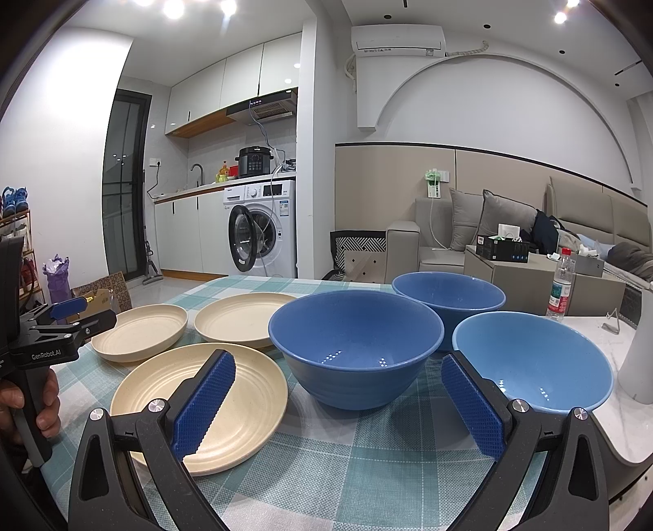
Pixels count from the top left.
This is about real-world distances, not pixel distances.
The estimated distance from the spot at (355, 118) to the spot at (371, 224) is 3.3 ft.
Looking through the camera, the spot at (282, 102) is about 5.6 ft away.
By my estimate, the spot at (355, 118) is 6.2 ft from the camera.
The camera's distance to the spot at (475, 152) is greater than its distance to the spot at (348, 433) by 4.8 ft.
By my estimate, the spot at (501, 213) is 4.1 ft from the camera.
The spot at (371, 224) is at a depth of 6.9 ft.
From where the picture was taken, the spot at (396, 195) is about 6.5 ft away.
